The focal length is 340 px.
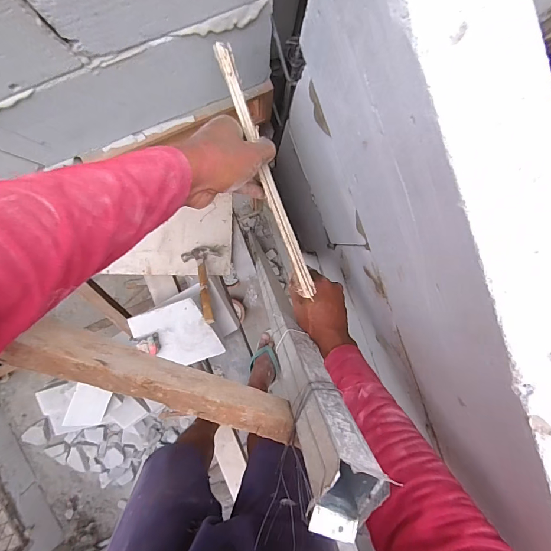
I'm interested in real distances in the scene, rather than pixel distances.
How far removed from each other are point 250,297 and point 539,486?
1019 mm

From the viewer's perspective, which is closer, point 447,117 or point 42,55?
point 447,117

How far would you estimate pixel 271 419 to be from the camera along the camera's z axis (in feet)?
0.974

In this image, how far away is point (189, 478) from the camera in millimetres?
684

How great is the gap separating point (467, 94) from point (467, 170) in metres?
0.043

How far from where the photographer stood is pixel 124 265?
115.8 centimetres

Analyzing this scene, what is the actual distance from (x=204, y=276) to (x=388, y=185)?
0.875 meters

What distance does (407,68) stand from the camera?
0.664 ft

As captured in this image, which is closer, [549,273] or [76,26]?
[549,273]

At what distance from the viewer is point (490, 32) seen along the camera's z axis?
0.621ft

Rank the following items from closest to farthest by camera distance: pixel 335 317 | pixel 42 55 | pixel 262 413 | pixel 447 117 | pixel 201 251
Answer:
pixel 447 117
pixel 262 413
pixel 42 55
pixel 335 317
pixel 201 251

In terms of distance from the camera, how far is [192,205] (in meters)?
0.327

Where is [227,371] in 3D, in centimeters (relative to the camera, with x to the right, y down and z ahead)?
(-17.0, 33.9, 118.8)

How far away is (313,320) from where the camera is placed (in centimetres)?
47.2

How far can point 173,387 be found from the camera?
0.265 metres

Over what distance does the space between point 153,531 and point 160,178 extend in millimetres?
564

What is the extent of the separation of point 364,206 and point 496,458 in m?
0.261

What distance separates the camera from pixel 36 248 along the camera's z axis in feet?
0.609

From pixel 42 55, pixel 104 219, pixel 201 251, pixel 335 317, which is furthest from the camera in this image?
pixel 201 251

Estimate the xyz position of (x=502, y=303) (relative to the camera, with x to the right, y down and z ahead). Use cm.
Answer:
(14.0, 1.7, 20.8)

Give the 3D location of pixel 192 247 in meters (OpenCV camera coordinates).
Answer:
(-0.288, -0.096, 1.163)

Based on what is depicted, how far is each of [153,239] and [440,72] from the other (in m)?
1.089

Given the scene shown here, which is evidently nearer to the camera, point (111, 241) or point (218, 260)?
point (111, 241)
